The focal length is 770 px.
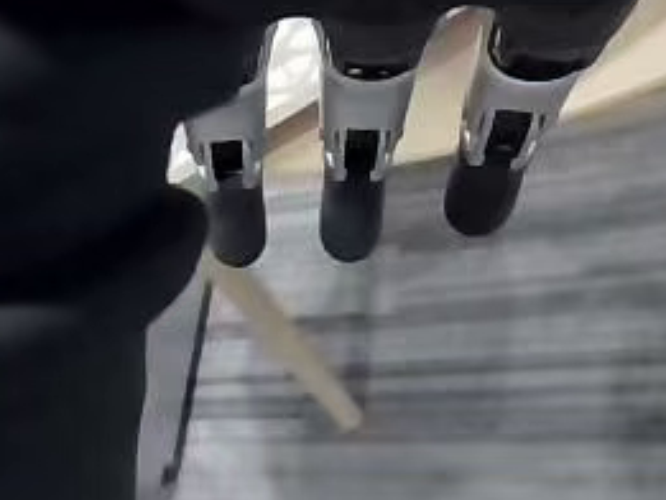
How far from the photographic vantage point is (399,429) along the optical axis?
66.9cm

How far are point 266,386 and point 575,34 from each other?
673 millimetres

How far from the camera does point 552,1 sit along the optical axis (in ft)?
0.25

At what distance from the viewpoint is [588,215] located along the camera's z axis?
71.1cm

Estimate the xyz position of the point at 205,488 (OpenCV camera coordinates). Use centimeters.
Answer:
(-12.2, 22.6, 71.1)

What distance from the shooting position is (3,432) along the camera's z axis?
1.81 inches

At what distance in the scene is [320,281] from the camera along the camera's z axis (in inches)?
30.89

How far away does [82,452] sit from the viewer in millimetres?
51

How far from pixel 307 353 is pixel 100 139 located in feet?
1.77

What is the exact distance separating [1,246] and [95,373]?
0.01m

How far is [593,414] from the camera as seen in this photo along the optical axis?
2.030ft

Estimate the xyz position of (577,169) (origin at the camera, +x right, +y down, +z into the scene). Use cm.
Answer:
(21.2, -6.5, 73.8)

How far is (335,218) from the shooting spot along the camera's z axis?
0.17 metres

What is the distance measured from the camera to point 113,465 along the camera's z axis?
2.16 inches

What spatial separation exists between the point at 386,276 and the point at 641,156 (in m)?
0.23

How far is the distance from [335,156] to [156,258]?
4.22 inches

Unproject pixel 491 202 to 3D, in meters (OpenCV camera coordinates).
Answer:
(0.032, -0.009, 0.168)
